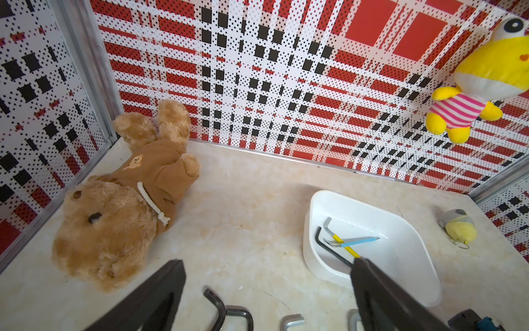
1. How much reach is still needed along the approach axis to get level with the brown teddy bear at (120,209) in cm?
13.4 centimetres
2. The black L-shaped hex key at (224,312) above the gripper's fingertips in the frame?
no
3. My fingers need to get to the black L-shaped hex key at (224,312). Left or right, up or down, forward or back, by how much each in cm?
left 6.2 centimetres, then down 22.2 centimetres, then forward 9.1 centimetres
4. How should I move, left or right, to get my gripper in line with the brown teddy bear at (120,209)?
left
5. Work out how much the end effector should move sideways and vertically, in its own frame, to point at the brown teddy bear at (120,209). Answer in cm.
left 19.7 centimetres, then down 7.7 centimetres
